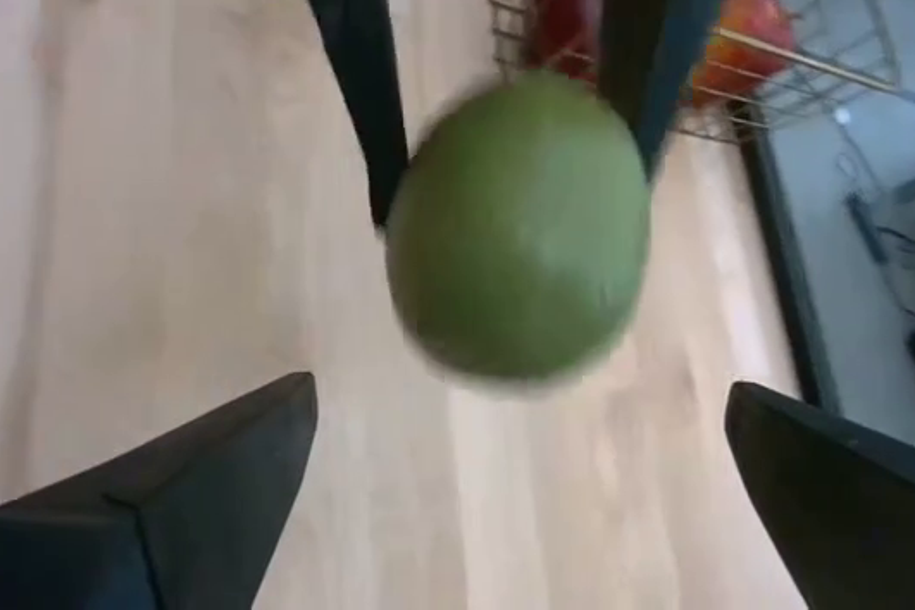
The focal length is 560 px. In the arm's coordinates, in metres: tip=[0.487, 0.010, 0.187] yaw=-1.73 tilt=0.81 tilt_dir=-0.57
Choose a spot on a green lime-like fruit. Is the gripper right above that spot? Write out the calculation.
Green lime-like fruit: pixel (519, 211)
Going straight down, the gripper lands at: (529, 396)
Gap right in the picture ≈ -0.017 m
Gap up in the picture ≈ 0.020 m
Picture right, in the arm's axes = (cos(yaw), sin(yaw)) = (cos(-1.73), sin(-1.73)) = (-0.159, -0.987)
Picture up, in the arm's axes = (-sin(yaw), cos(yaw)) = (0.987, -0.159)
Move = gap right × picture right + gap up × picture up = -0.017 × (-0.159, -0.987) + 0.020 × (0.987, -0.159) = (0.022, 0.014) m
Target = tip + move = (0.487, 0.010) + (0.022, 0.014) = (0.509, 0.024) m
Length of the move = √(0.022² + 0.014²) = 0.026 m
Lined up (within 0.02 m)? 0.026 ≥ 0.02, so no
